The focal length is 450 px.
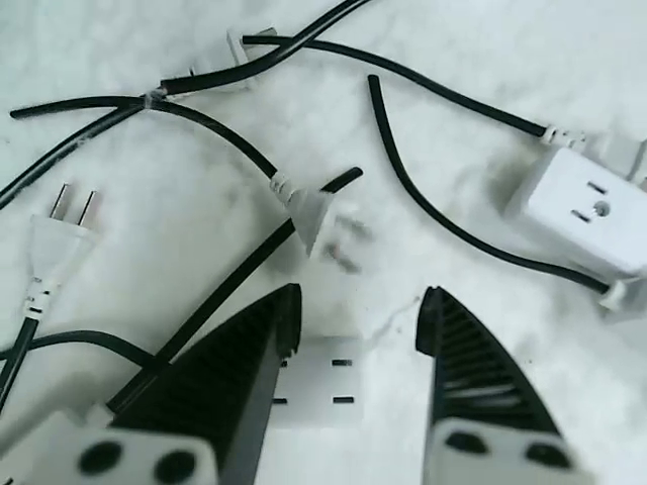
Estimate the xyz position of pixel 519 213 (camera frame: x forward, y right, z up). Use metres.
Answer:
(0.159, 0.065, 0.010)

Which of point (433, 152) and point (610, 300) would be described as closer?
point (610, 300)

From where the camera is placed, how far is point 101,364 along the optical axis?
171 mm

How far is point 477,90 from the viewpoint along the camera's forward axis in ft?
0.61

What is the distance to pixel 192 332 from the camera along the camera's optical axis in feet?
0.54

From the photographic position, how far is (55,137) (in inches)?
7.47

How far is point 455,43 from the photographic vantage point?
0.626 ft

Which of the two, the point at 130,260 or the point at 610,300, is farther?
the point at 130,260

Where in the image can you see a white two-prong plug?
(315, 217)

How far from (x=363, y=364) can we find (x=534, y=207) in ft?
0.27

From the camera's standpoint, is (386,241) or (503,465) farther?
(386,241)

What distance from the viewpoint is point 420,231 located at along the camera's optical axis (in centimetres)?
17.6

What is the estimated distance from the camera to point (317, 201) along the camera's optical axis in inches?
6.47

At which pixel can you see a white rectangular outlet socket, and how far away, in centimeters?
[321, 389], 16.6 centimeters

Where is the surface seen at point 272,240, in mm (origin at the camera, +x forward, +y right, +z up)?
(171, -23, 1)

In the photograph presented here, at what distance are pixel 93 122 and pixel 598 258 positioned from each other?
0.648ft

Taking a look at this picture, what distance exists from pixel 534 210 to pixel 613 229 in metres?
0.03

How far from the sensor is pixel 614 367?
0.16 m

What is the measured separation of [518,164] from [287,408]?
12.8 centimetres
